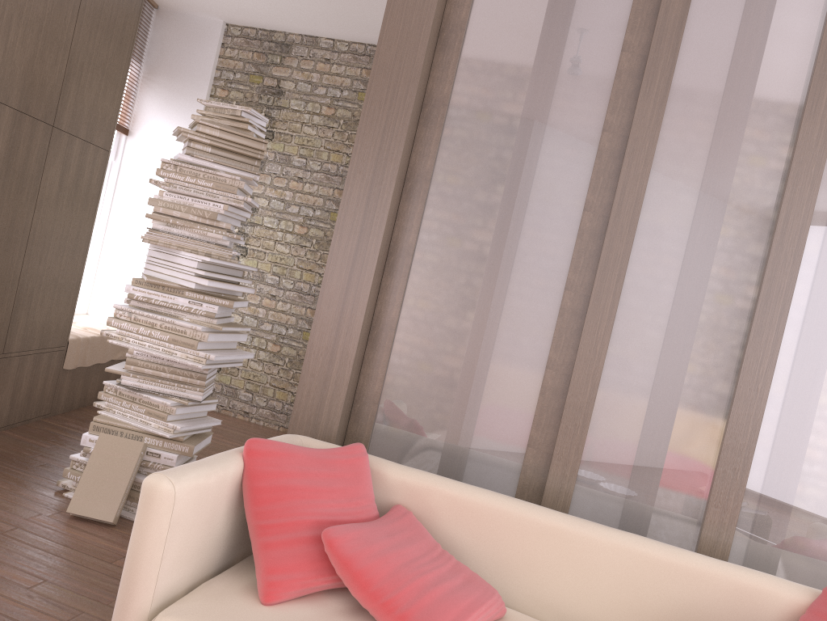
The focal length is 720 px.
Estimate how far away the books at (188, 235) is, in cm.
372.2
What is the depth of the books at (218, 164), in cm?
370.6
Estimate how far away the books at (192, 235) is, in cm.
373.3
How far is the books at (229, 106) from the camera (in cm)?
371.0
